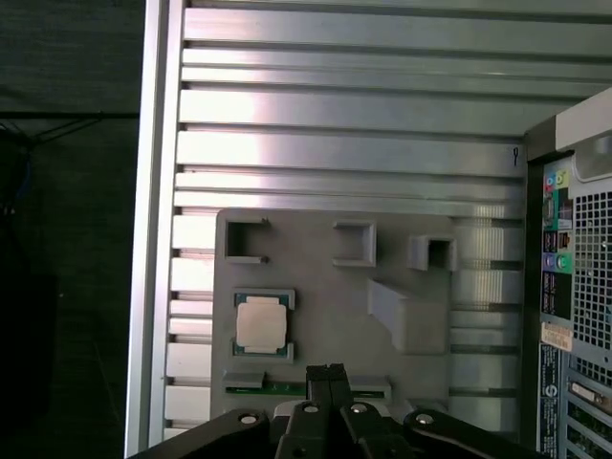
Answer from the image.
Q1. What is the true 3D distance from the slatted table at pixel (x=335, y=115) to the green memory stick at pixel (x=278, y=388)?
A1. 25.5 centimetres

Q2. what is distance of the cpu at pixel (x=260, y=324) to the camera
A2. 33.2 centimetres

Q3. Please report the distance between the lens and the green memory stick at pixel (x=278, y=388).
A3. 33.3 centimetres

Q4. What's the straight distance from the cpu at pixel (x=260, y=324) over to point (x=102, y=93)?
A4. 121.5 centimetres

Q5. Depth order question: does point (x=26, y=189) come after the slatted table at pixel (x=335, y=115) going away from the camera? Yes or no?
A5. Yes

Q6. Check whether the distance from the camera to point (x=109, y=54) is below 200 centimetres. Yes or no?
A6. Yes

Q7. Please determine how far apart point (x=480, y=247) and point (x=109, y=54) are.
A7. 133.2 centimetres

